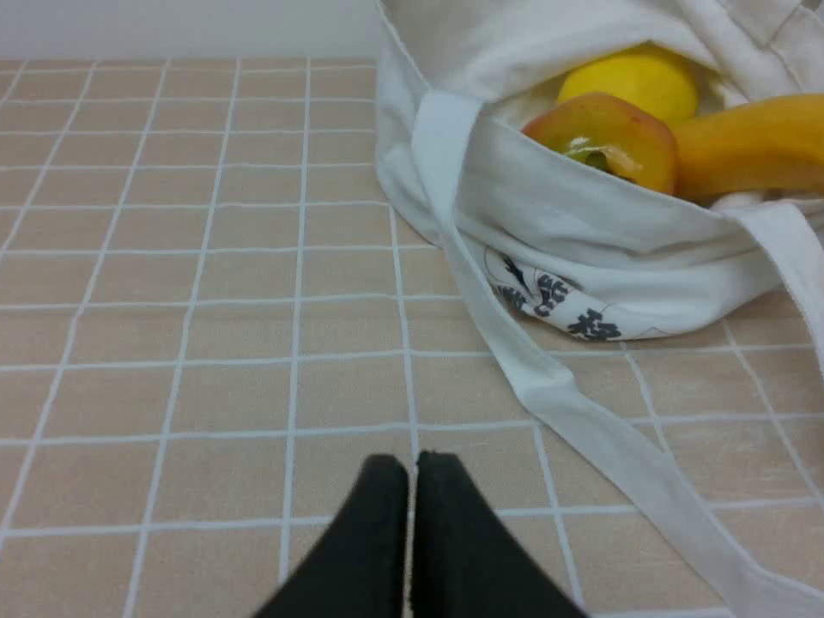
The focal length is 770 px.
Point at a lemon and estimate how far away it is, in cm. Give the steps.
Location: (646, 75)
Opposite edges: (576, 68), (697, 91)
Apparent size = sqrt((697 - 576)^2 + (91 - 68)^2) = 123 px
Real size ≈ 6.3 cm
Depth = focal length * real size / apparent size = 770 * 6.3 / 123 = 39.4 cm
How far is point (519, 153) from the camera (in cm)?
30.5
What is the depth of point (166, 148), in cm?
45.7
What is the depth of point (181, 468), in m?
0.288
